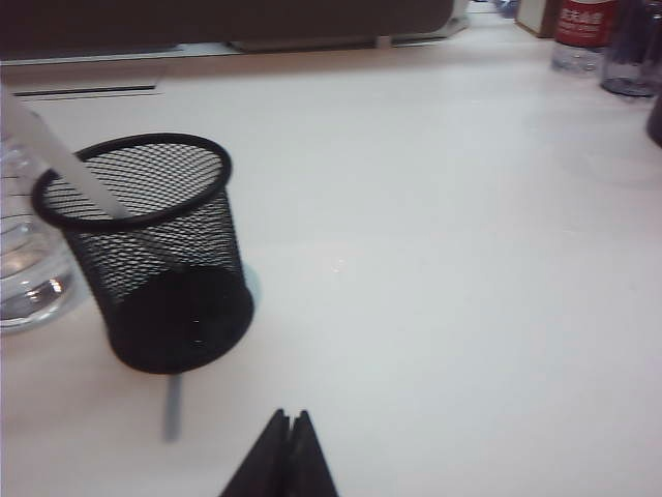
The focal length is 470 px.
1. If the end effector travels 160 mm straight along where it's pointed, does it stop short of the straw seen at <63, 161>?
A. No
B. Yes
A
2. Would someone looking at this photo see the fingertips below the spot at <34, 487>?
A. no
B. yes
A
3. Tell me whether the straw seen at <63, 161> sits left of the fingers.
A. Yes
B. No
A
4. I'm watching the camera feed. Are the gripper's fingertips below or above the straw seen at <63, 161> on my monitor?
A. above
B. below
B
